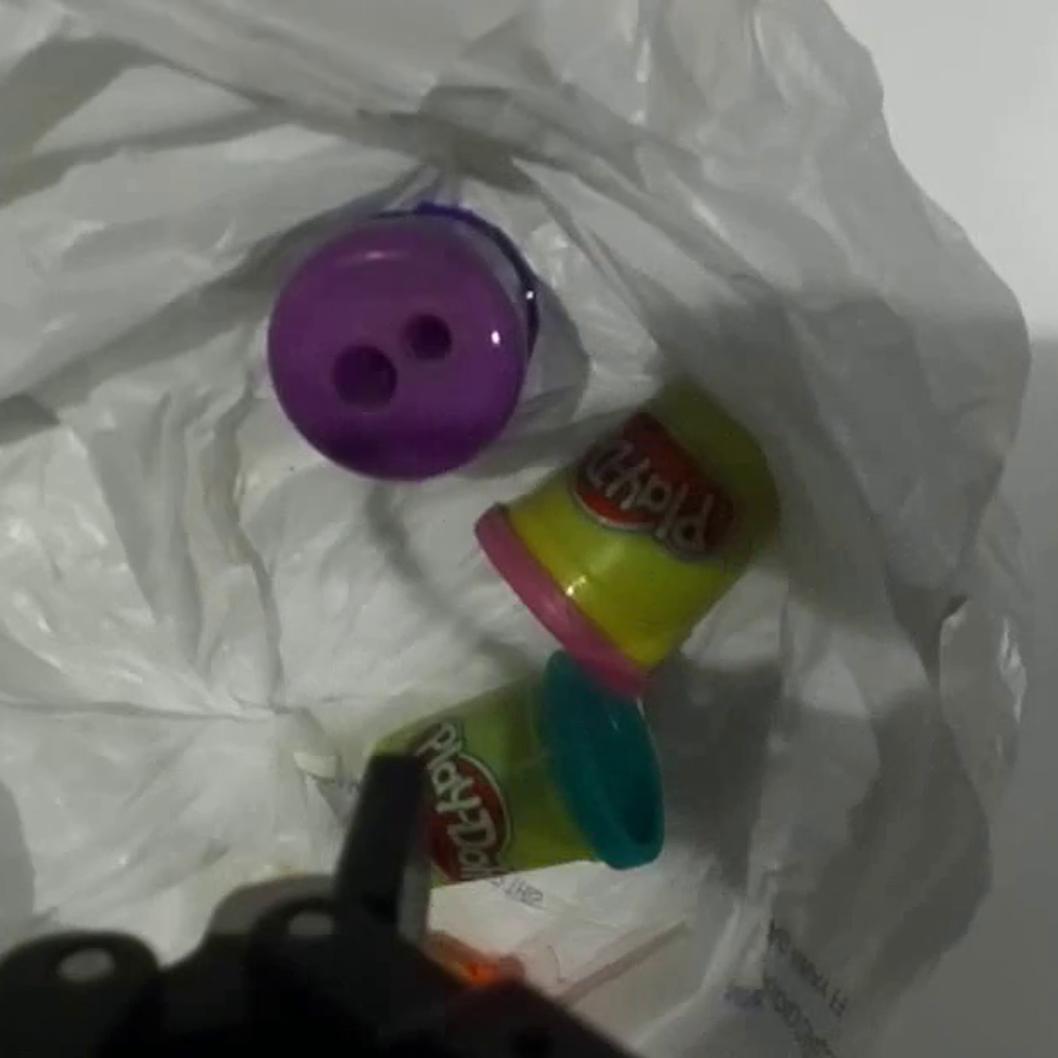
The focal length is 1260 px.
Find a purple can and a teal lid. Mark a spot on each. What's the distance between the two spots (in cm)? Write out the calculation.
Purple can: pixel (401, 354), depth ≈ 21.8 cm
Teal lid: pixel (608, 766), depth ≈ 26.0 cm
Offset across the image ≈ 8.5 cm
Depth offset = 26.0 - 21.8 = 4.2 cm
Total distance = √(offset across the image² + depth offset²) = √(8.5² + 4.2²) = 9.5 cm
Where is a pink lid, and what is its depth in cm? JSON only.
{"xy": [562, 608], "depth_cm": 24.4}
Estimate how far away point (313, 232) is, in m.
0.25
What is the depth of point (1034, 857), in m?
0.32
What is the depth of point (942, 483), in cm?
21.5
